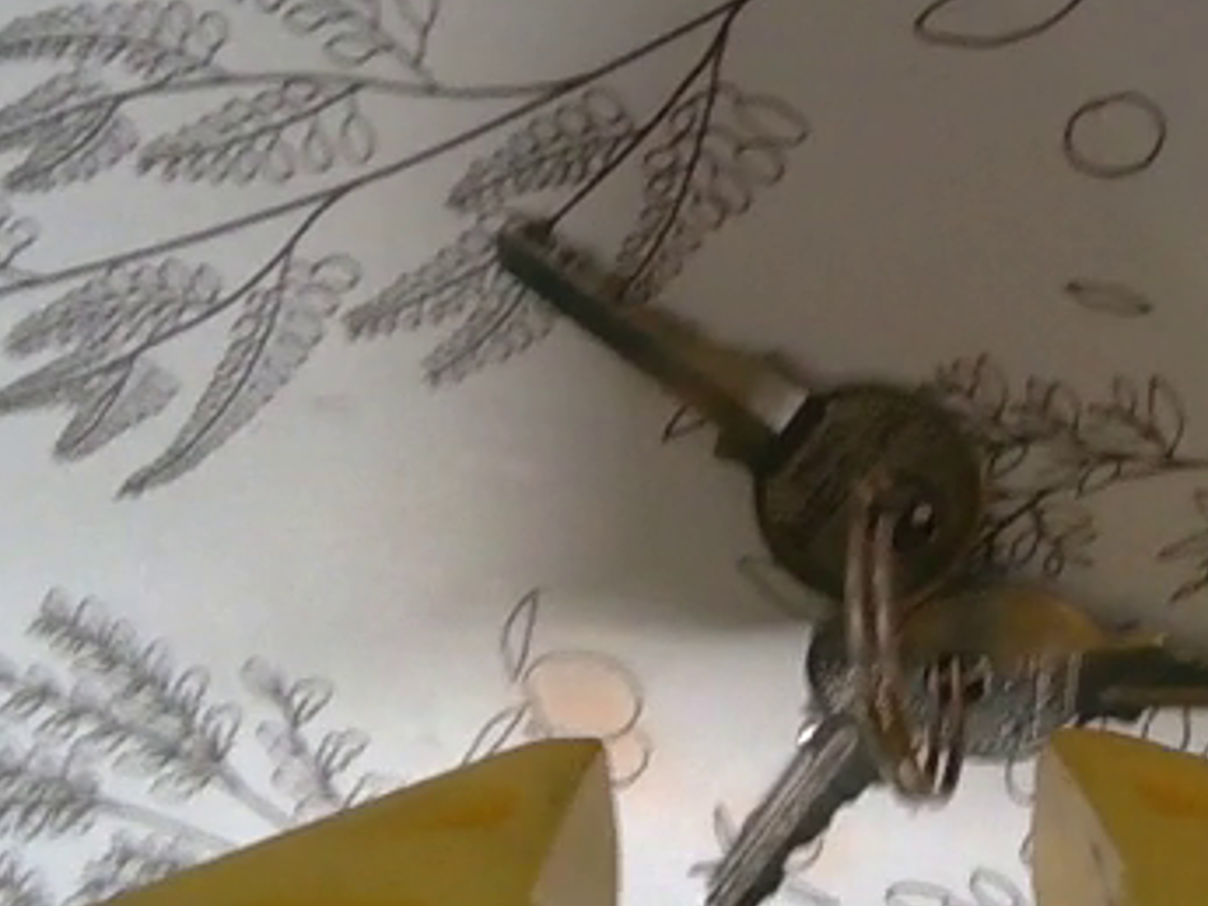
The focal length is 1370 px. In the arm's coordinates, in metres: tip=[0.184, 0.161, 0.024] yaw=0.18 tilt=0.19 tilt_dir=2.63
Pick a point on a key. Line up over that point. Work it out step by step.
Key: at (870, 494)
Where the gripper would land: (848, 682)
Gap right in the image ≈ 0.002 m
Gap up in the image ≈ 0.017 m
Image right, in the arm's axes = (cos(yaw), sin(yaw)) = (cos(0.18), sin(0.18)) = (0.984, 0.179)
Image up, in the arm's axes = (-sin(yaw), cos(yaw)) = (-0.179, 0.984)
Move = gap right × image right + gap up × image up = 0.002 × (0.984, 0.179) + 0.017 × (-0.179, 0.984) = (-0.001, 0.017) m
Goal = tip + move = (0.184, 0.161) + (-0.001, 0.017) = (0.183, 0.178) m
Distance to move = √((-0.001)² + 0.017²) = 0.017 m
Lined up before the move (within 0.02 m)? 0.017 < 0.02, so yes
